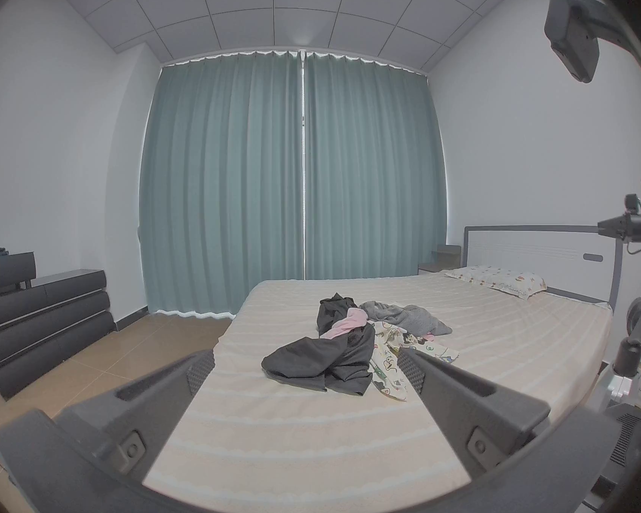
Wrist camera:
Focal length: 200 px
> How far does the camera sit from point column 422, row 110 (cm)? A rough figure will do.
Its depth is about 185 cm.
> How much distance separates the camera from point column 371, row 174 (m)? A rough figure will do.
That's 1.82 m.
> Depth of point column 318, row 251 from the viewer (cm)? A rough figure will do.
180 cm or so.
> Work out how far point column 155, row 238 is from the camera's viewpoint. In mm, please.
Around 1528 mm.
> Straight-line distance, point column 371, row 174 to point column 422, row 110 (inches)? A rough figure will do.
I get 46 in.
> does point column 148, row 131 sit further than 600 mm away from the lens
Yes
